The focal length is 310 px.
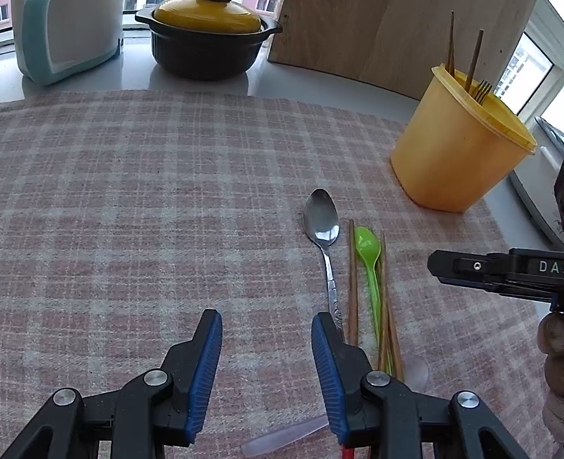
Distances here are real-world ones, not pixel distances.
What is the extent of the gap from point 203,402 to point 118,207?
19.3 centimetres

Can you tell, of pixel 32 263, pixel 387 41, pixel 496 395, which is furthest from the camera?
pixel 387 41

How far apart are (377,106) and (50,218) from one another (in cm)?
48.2

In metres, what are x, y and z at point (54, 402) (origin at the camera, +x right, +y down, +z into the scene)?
(-0.060, 0.045, 0.055)

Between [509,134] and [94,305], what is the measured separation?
0.380 metres

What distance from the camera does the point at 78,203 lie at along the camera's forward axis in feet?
0.695

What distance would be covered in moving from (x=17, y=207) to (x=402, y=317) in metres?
0.344

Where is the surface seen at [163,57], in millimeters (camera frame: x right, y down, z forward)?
(-148, -222, 331)

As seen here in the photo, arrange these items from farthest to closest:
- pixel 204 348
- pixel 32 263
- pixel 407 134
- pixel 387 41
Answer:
1. pixel 387 41
2. pixel 407 134
3. pixel 32 263
4. pixel 204 348

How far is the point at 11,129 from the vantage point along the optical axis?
0.754 ft

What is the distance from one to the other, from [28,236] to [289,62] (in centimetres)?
45.4

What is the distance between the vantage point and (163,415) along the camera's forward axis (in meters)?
0.064

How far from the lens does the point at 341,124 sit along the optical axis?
0.390 metres

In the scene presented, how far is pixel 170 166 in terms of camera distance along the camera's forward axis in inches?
10.32

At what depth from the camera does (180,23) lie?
0.293 meters

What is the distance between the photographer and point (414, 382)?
20.9cm

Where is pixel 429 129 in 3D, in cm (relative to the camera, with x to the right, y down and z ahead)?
(15.8, -10.7, 29.2)

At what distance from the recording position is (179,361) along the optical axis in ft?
0.273

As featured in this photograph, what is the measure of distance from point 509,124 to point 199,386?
16.92 inches

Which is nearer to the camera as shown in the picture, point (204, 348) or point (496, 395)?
point (204, 348)

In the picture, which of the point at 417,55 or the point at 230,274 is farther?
the point at 417,55

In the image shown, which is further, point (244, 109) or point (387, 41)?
point (387, 41)

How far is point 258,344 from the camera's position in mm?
196
